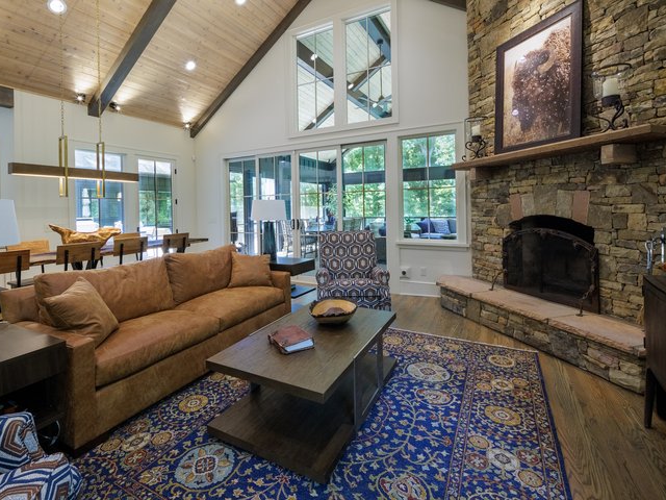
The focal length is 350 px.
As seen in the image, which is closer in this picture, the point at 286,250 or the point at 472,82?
the point at 472,82

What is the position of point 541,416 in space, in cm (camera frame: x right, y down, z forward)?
(121, 97, 212)

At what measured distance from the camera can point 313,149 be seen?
5.70 metres

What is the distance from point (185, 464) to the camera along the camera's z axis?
5.54ft

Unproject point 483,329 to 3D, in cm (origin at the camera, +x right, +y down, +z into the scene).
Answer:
(150, 80, 362)

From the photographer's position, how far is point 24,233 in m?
4.60

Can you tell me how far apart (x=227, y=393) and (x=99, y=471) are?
0.83 m

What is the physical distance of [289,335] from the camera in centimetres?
204

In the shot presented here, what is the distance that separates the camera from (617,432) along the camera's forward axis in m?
1.99

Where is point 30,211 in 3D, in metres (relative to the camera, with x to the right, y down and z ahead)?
(-4.14, -0.52, 4.64)

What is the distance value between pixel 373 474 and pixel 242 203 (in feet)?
18.6

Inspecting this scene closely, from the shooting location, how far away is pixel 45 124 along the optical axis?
4.78 meters

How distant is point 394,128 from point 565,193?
7.95 feet

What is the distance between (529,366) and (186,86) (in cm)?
624

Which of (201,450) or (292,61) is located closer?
(201,450)

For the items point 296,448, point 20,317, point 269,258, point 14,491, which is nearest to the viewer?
point 14,491

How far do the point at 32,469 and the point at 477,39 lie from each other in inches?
202

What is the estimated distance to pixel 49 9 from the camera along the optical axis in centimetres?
384

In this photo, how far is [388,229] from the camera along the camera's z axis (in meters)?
5.22

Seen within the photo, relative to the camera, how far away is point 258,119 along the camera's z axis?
6.22 meters

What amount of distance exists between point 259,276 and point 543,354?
2.62 m

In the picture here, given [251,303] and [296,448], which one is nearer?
[296,448]

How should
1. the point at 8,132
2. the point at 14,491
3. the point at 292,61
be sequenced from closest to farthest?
the point at 14,491
the point at 8,132
the point at 292,61
